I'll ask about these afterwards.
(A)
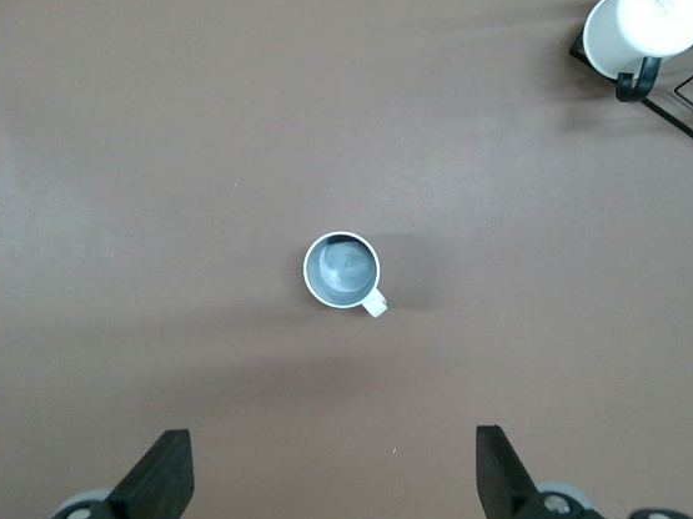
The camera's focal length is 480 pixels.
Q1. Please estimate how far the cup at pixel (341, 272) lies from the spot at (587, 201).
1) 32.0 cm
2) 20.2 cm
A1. 1

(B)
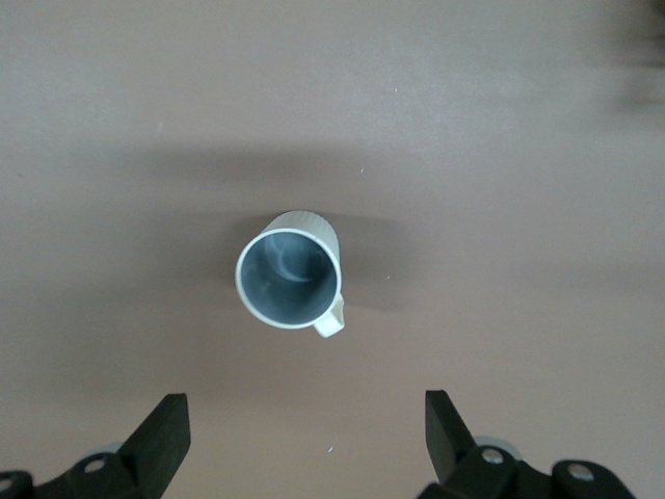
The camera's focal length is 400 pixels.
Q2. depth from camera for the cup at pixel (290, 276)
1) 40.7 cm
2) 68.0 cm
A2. 1

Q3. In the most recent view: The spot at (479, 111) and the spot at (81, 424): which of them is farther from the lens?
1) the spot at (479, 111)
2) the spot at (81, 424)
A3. 2

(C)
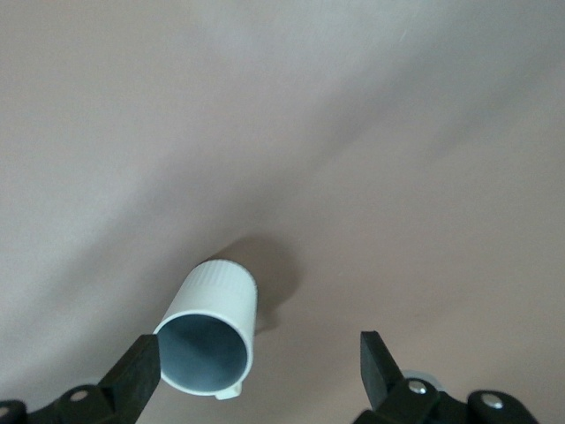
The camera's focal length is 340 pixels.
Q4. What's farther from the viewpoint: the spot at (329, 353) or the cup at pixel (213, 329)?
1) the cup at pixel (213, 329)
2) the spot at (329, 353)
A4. 2

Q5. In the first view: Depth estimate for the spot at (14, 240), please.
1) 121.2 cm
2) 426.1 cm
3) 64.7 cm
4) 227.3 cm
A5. 3

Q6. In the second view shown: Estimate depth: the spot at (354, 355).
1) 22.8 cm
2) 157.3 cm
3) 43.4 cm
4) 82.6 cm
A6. 3

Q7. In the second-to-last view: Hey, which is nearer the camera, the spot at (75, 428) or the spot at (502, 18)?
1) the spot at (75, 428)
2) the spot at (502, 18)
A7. 2

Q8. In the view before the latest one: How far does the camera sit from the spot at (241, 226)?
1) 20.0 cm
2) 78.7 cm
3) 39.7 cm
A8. 3

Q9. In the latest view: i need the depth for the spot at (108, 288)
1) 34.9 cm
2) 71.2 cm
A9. 1

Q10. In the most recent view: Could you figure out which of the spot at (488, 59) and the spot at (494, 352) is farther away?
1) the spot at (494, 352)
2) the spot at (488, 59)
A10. 1

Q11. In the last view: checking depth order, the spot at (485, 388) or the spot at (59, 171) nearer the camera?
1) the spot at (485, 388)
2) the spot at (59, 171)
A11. 2

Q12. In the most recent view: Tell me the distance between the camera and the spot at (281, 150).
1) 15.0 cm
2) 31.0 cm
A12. 2

